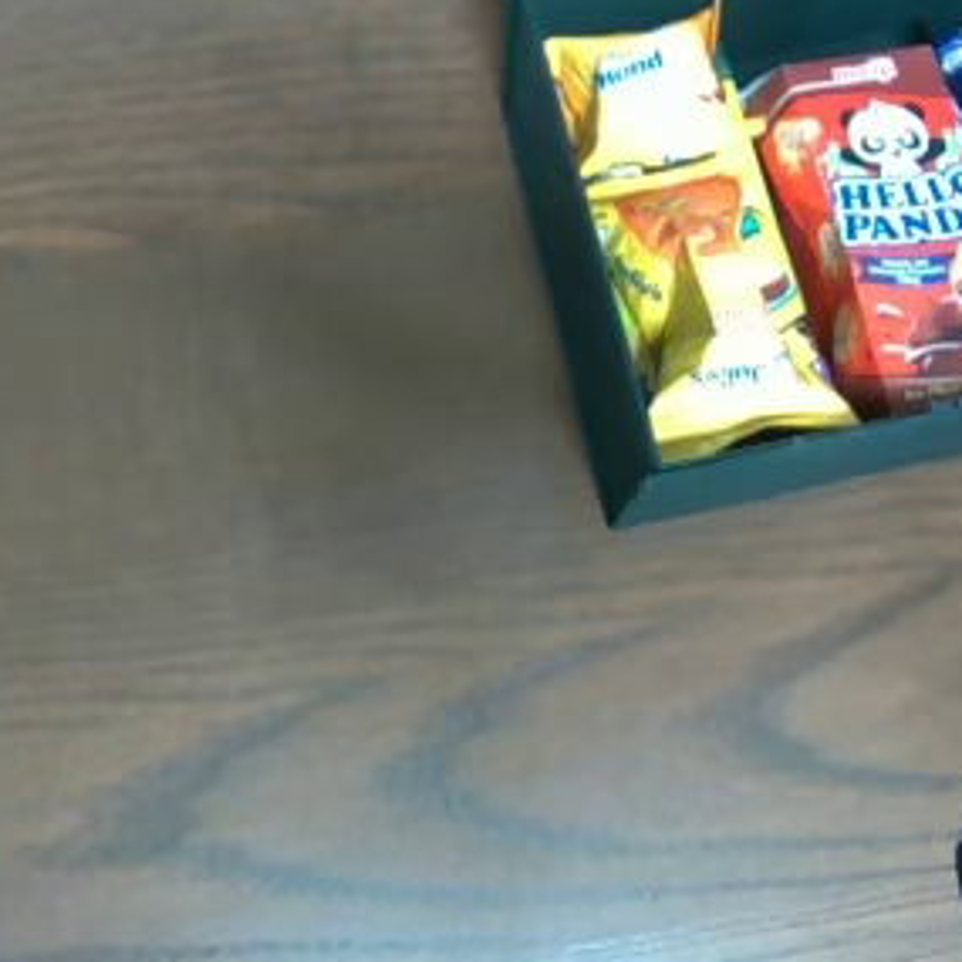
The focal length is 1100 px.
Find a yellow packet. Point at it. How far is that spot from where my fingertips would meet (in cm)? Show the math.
Where the fingertips would meet: at (443, 793), depth ≈ 9.5 cm
Yellow packet: at (653, 119), depth ≈ 37.4 cm
Forward = object depth − fingertip depth = 37.4 − 9.5 = 27.9 cm
Right of the fingertips ≈ 6.9 cm
Down from the fingertips ≈ -13.2 cm
Total distance = √(forward² + right² + down²) = √(27.9² + 6.9² + (-13.2)²) = 31.6 cm
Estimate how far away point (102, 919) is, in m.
0.36
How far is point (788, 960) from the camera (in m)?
0.35
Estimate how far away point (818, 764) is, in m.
0.37
